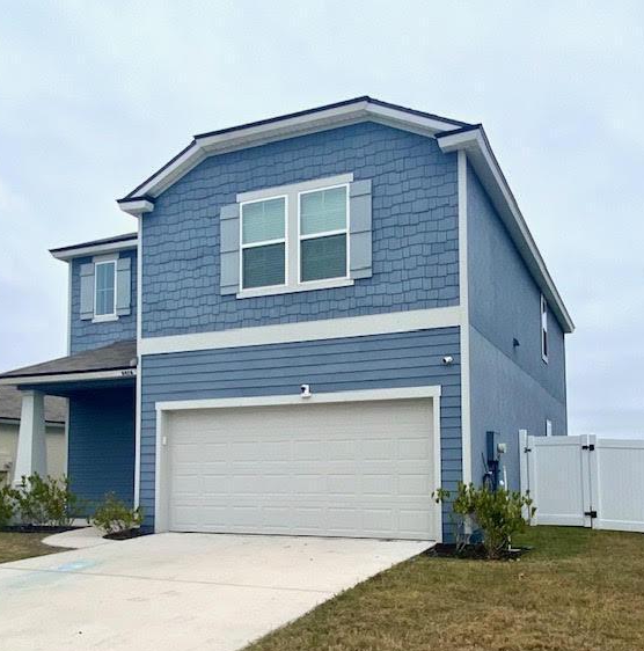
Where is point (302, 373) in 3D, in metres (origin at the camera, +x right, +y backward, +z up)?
(-0.29, -11.94, -0.72)

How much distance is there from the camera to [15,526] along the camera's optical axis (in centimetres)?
1386

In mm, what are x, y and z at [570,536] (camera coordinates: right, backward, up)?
(3763, -12093, -3201)

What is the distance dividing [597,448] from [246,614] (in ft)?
28.7

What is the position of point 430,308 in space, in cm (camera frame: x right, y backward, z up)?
(151, -1111, 23)

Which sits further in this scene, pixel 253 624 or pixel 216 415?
pixel 216 415

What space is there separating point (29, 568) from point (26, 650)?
3.88m

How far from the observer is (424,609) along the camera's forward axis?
676 centimetres

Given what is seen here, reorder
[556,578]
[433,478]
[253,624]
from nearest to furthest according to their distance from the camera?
[253,624] → [556,578] → [433,478]

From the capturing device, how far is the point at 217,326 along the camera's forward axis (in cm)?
1271

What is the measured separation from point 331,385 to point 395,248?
2.19m

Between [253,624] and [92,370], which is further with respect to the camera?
[92,370]

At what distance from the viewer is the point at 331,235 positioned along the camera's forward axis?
11936mm

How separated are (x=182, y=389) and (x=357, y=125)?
4983mm

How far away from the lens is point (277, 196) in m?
12.4

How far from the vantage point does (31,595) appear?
7666 mm

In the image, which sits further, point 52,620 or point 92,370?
point 92,370

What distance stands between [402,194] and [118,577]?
642 centimetres

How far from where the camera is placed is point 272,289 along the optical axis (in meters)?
12.3

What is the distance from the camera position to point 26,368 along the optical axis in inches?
585

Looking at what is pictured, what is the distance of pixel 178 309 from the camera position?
42.9ft

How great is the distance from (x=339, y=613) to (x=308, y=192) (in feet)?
23.3

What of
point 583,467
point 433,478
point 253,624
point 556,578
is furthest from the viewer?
point 583,467
